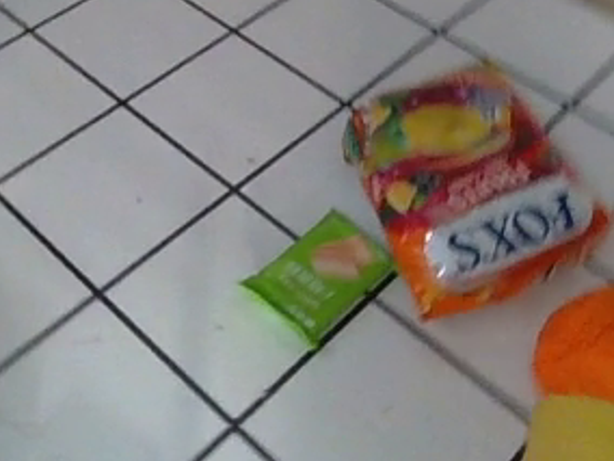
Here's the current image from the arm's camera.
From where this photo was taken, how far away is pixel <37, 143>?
about 19.6in
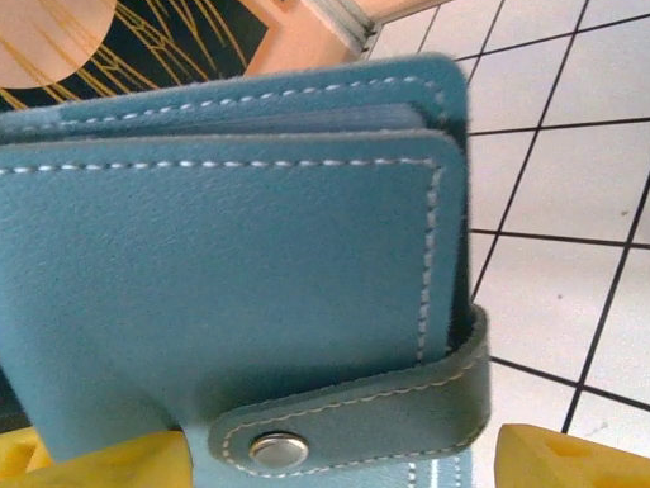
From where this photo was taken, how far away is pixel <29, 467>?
about 4.4in
